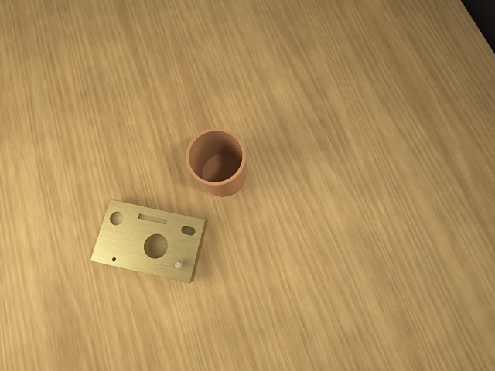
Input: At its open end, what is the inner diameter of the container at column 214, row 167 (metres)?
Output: 0.064 m.
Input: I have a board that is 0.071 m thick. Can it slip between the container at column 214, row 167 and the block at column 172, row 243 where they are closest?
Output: No.
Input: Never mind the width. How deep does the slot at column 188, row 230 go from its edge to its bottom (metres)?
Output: 0.020 m.
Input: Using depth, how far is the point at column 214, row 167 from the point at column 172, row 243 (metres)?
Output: 0.125 m.
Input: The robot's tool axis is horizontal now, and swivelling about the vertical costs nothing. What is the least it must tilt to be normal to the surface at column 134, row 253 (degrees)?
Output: 90°.
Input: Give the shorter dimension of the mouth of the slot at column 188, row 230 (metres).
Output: 0.011 m.
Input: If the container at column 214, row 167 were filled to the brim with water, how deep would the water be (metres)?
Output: 0.085 m.
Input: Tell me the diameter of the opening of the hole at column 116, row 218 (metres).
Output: 0.019 m.
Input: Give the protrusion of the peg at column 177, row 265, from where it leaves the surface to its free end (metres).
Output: 0.011 m.
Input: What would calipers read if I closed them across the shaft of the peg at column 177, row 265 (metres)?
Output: 0.008 m.
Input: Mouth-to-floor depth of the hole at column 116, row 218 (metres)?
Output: 0.006 m.
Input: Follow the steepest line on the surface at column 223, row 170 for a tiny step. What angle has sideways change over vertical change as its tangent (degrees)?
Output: 90°.
